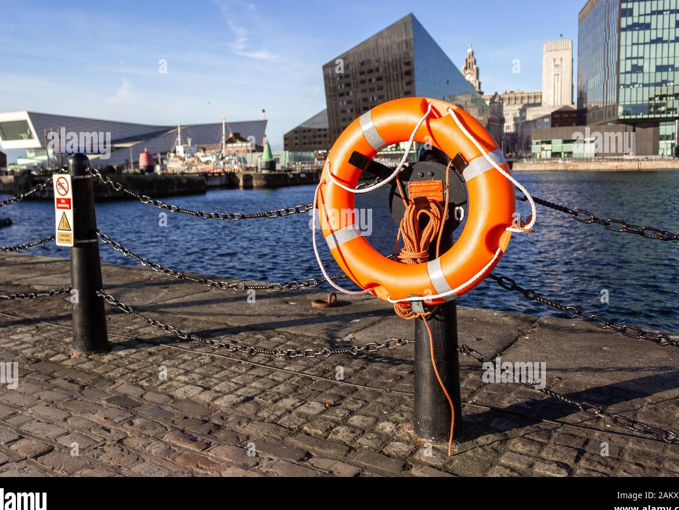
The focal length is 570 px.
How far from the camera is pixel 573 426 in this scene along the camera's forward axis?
3304 millimetres

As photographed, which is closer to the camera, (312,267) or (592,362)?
(592,362)

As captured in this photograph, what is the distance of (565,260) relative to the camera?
635 inches

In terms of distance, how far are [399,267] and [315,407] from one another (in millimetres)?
1112

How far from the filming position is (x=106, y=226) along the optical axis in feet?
109

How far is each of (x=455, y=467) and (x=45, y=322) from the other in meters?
4.73

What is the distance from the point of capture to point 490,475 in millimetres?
2824

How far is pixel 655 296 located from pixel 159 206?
11.1 m

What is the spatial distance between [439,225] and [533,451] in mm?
1286

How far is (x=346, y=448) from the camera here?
3139 mm

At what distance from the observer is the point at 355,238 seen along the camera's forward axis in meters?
3.50

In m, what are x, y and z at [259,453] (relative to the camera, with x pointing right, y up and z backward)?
(-0.43, -1.07, -3.12)

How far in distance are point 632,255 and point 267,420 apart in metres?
15.9

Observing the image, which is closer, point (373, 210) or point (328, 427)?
point (328, 427)

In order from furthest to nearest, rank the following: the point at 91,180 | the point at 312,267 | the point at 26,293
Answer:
the point at 312,267 → the point at 26,293 → the point at 91,180

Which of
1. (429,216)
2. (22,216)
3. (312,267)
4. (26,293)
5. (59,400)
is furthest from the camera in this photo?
(22,216)

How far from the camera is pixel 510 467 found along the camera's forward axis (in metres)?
2.88

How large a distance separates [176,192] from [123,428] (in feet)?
207

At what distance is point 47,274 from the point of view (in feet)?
27.1

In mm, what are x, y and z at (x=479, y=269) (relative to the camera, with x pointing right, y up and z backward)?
(732, -74, -3008)

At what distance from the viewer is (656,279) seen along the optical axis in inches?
530

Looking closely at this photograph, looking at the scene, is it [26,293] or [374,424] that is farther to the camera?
[26,293]

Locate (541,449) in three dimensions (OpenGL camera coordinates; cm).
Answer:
(107, -103, -304)
